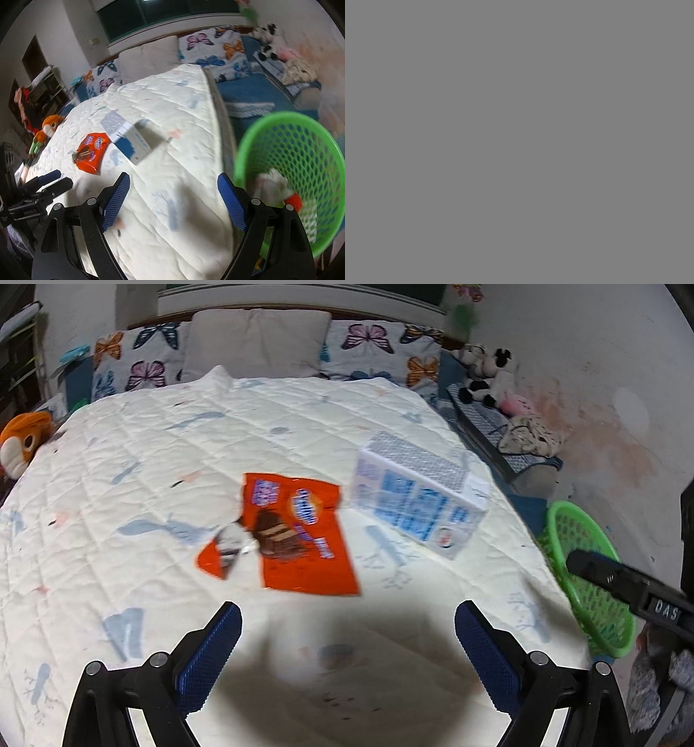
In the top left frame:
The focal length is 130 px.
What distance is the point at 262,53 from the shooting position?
755mm

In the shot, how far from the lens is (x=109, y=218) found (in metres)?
0.068

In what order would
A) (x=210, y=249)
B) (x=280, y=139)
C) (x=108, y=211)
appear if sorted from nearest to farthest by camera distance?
(x=108, y=211)
(x=210, y=249)
(x=280, y=139)

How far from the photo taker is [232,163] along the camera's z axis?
0.615ft

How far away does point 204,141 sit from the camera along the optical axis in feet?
0.712

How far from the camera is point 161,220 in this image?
150mm

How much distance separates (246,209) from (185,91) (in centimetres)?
33.3

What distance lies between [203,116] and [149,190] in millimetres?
173

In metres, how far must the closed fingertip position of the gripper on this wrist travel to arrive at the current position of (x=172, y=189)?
0.059

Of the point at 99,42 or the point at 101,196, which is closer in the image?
the point at 101,196

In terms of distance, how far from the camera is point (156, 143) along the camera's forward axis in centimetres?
24.5

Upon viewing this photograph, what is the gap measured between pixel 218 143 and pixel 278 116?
134 mm

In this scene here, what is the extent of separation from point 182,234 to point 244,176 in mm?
108

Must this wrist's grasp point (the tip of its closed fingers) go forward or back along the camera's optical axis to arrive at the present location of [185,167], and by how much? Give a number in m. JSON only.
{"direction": "forward", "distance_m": 0.066}

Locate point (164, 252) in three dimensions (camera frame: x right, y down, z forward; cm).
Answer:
(-1.0, 14.1, 11.9)

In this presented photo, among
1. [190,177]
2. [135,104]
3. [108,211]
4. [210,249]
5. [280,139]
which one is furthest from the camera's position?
[135,104]

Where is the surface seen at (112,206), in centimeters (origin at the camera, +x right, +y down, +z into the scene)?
(-4.2, 4.7, 7.6)

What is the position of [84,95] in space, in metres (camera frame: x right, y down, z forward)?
(-1.161, -0.569, 1.377)

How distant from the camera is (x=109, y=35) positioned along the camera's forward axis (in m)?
1.479

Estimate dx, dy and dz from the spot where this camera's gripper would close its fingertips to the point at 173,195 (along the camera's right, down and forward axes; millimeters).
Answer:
(-1, 40, 41)

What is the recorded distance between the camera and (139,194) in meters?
0.184

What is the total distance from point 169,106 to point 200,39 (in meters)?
0.902

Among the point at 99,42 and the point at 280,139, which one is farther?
the point at 99,42

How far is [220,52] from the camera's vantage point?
2.759 ft

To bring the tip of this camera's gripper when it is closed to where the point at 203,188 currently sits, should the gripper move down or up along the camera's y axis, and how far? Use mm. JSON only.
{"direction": "down", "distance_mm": 29}

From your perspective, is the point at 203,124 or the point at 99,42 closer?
the point at 203,124

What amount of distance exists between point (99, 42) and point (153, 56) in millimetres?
1247
